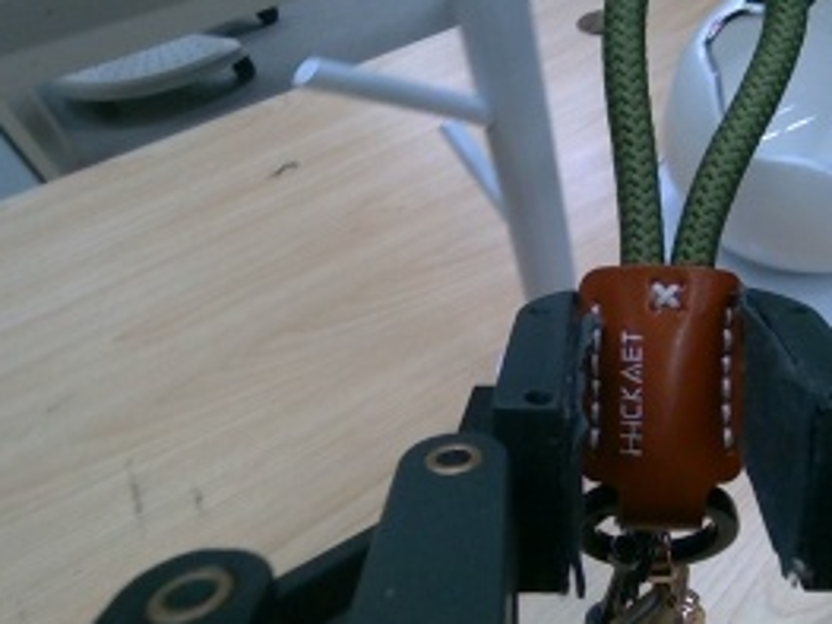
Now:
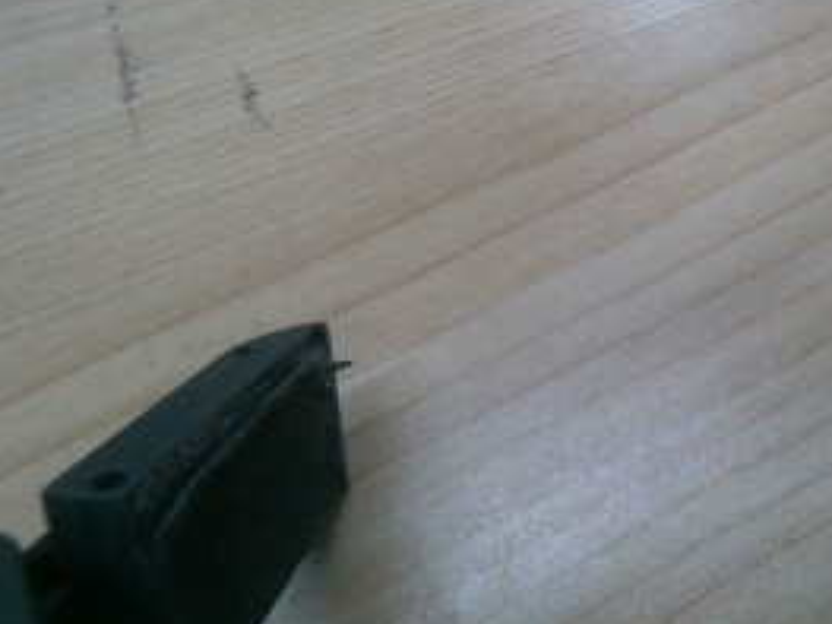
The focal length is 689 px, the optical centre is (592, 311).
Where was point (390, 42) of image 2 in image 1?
[267, 459]
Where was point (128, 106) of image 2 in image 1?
[138, 515]
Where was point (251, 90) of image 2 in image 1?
[199, 496]
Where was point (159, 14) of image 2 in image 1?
[152, 461]
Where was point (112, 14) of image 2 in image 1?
[129, 465]
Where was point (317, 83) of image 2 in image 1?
[232, 488]
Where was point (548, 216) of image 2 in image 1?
[338, 539]
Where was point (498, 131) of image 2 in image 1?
[317, 499]
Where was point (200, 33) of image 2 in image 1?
[173, 469]
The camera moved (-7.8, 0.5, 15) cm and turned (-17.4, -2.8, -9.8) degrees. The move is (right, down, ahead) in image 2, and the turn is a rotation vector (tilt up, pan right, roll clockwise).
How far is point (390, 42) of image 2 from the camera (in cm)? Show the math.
Match in image 1: (267, 459)
Lens distortion: small
With the camera's turn undone = (267, 459) rotated by (17.4, 2.8, 9.8) degrees = (307, 194)
Disparity in y = 194 - 42 = 152 px
Pixels from centre = 194 - 311 = -117 px
Depth = (focal length * move down - pixels from centre * move ahead) / disparity = (689 * 0.5 - (-117) * 15) / 152 = (344.5 - (-1755)) / 152 = 2099.5 / 152 = 13.8 cm
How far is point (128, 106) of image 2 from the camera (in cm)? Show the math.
Match in image 1: (138, 515)
Lens distortion: small
With the camera's turn undone = (138, 515) rotated by (17.4, 2.8, 9.8) degrees = (186, 226)
Disparity in y = 226 - 106 = 120 px
Pixels from centre = 226 - 311 = -85 px
Depth = (focal length * move down - pixels from centre * move ahead) / disparity = (689 * 0.5 - (-85) * 15) / 120 = (344.5 - (-1275)) / 120 = 1619.5 / 120 = 13.5 cm
